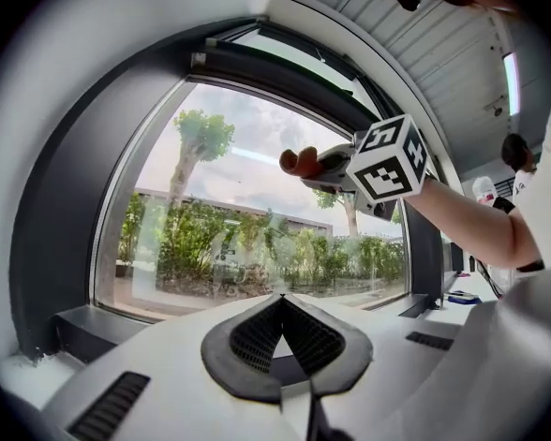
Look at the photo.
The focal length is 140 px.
Q: The spot at pixel (187, 105) — depth? A rough figure will do. Say it as you would aloud.
A: two hundred seventy-three millimetres
Q: The spot at pixel (400, 131) — depth? A rough figure will do. Say it as you would aloud.
A: ninety-nine millimetres
Q: The spot at pixel (281, 305) — depth? A rough figure will do. Say it as you would aloud.
A: ninety-eight millimetres
Q: The spot at pixel (220, 189) — depth? A rough figure will do. Say it as you would aloud.
A: two hundred eighty-three millimetres
Q: The spot at pixel (398, 301) — depth? A rough figure will do. Say it as you would aloud.
A: three hundred twenty-eight millimetres
